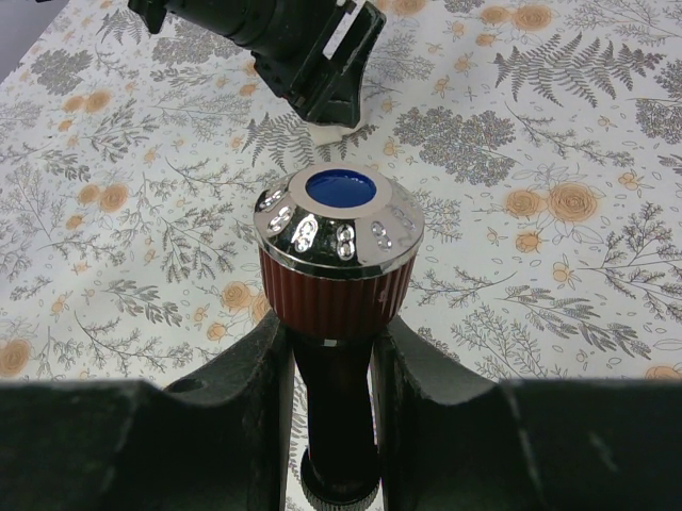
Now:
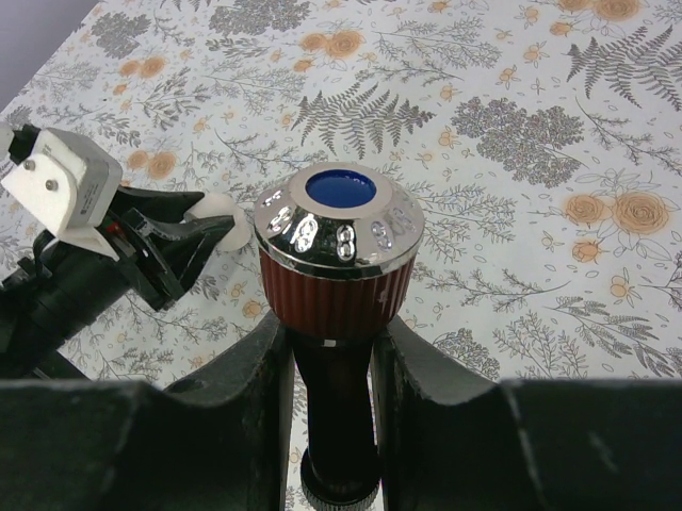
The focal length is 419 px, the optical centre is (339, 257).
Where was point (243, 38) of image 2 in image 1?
[187, 67]
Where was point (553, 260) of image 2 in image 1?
[499, 253]
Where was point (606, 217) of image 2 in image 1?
[543, 209]
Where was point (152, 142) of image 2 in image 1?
[103, 175]
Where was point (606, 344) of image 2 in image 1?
[554, 327]
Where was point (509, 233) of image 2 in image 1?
[457, 232]
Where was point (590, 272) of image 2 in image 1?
[534, 261]
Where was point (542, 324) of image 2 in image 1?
[495, 314]
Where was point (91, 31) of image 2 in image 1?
[30, 69]
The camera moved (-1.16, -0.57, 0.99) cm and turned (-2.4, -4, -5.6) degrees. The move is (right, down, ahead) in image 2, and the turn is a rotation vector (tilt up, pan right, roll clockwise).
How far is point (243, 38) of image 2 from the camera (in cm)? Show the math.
Match in image 1: (187, 67)
Lens distortion: small
Without the rotation = (187, 67) rotated by (2.4, 4, 5.6) degrees = (236, 37)
Disparity in x = 236 - 243 = -7 px, too small to triangulate
Depth by eye: about 55.5 cm
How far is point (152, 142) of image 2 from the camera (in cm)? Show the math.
Match in image 1: (103, 175)
Lens distortion: small
Without the rotation = (103, 175) rotated by (2.4, 4, 5.6) degrees = (148, 139)
Disparity in x = 148 - 152 = -4 px, too small to triangulate
Depth by eye: about 52.2 cm
